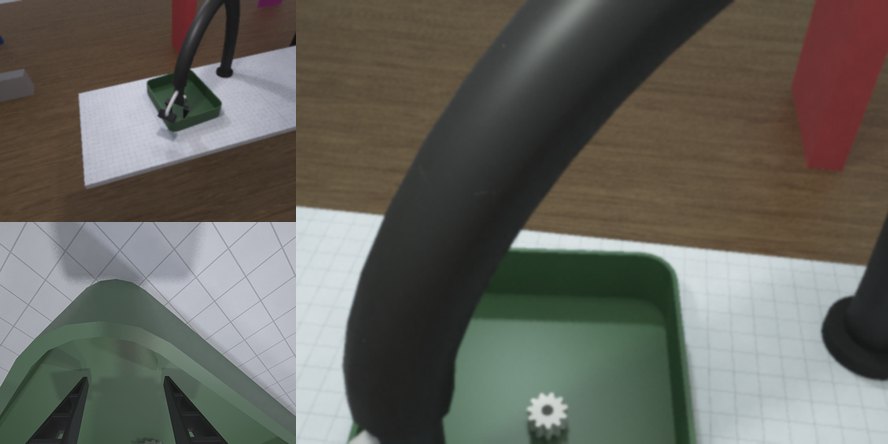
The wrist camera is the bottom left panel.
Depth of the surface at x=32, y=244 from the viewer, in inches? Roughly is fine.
3
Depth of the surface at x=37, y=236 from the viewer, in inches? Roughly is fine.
3
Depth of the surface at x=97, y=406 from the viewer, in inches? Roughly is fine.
6
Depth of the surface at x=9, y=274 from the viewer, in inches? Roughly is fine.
3
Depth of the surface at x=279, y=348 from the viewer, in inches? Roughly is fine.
6
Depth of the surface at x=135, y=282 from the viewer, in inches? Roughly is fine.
4
